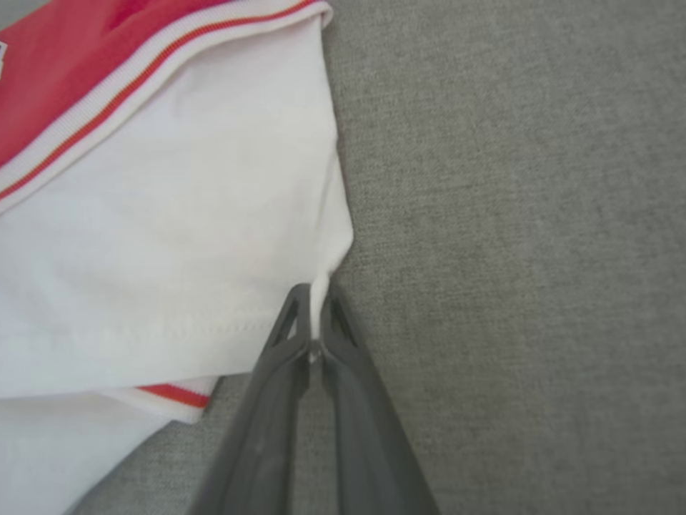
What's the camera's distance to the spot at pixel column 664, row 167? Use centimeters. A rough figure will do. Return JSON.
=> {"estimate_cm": 9}
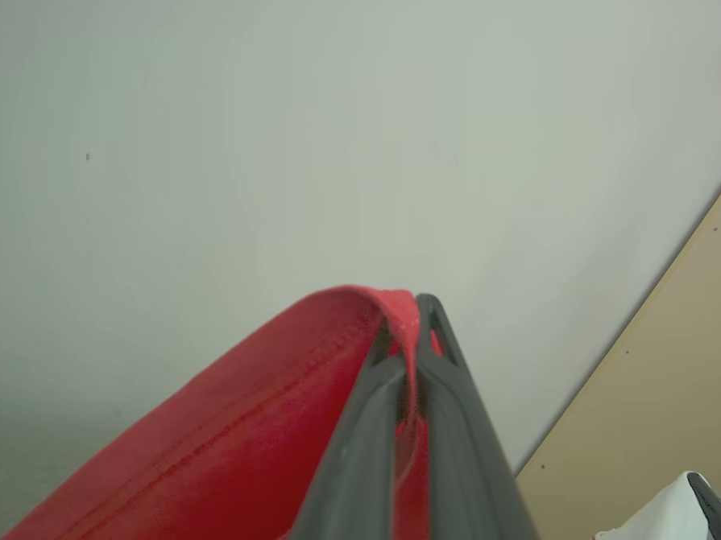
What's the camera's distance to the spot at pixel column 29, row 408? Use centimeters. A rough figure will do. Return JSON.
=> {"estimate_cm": 54}
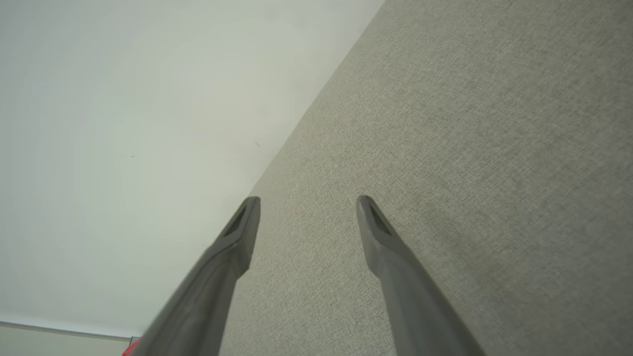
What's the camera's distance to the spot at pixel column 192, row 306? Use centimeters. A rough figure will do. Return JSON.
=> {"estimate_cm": 6}
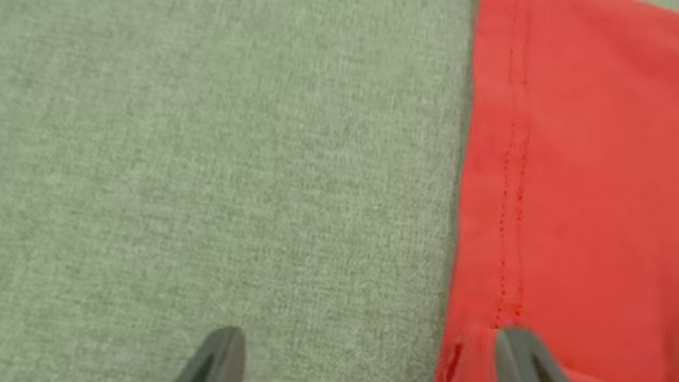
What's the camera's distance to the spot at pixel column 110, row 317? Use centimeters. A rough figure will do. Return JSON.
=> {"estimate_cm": 14}
